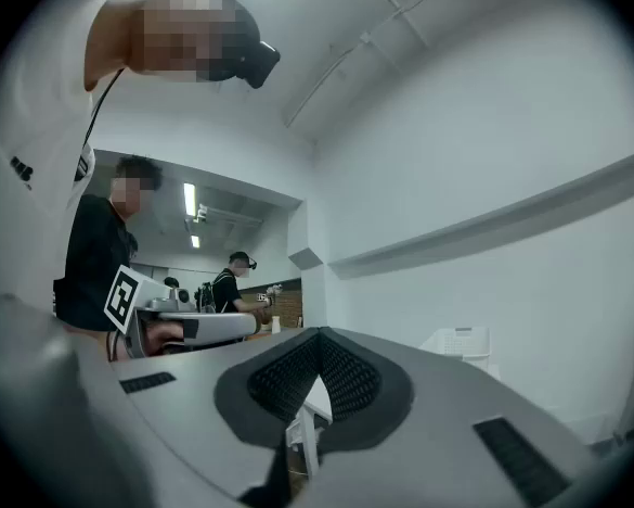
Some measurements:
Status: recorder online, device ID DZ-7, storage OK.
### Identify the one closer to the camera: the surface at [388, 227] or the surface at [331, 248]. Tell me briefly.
It looks like the surface at [388, 227] is nearer.

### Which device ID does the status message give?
DZ-7

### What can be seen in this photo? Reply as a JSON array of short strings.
["gripper with black textured pads", "people in dark shirts", "person in a white top wearing a head-mounted device", "black and white square marker", "white plastic basket", "ceiling lights", "white walls"]

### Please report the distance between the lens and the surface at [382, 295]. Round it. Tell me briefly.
The depth is 1.1 metres.

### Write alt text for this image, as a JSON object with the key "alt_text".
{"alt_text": "Wide-angle view from a gripper in a white-walled room, with several people nearby and a white basket against the wall."}

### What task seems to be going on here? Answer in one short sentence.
People seem to be using hand-held grippers and head-mounted gear, perhaps to record demonstrations.

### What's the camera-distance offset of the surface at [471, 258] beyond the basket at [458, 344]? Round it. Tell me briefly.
About 0.1 metres further away.

